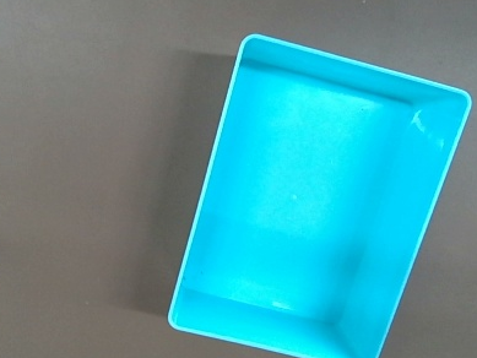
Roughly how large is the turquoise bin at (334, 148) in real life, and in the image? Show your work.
Real span ≈ 31.6 cm
Opposite edges: (280, 351), (359, 62)
Apparent span = √((359 − 280)² + (351 − 62)²) = 300 px
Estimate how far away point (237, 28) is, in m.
0.555
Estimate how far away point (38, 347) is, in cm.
63.9
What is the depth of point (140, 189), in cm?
59.4
